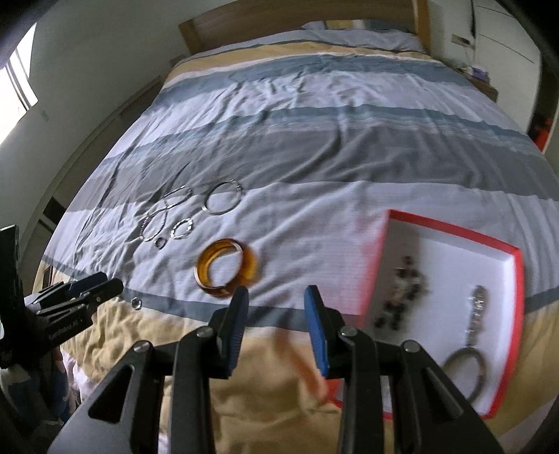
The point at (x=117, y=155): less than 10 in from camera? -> No
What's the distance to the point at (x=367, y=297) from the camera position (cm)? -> Around 17.7 cm
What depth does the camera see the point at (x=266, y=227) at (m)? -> Around 0.281 m
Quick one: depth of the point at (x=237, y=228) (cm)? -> Around 28.9 cm
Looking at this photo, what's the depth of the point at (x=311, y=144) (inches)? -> Around 13.9 in
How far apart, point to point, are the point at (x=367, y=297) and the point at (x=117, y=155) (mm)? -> Around 878 mm
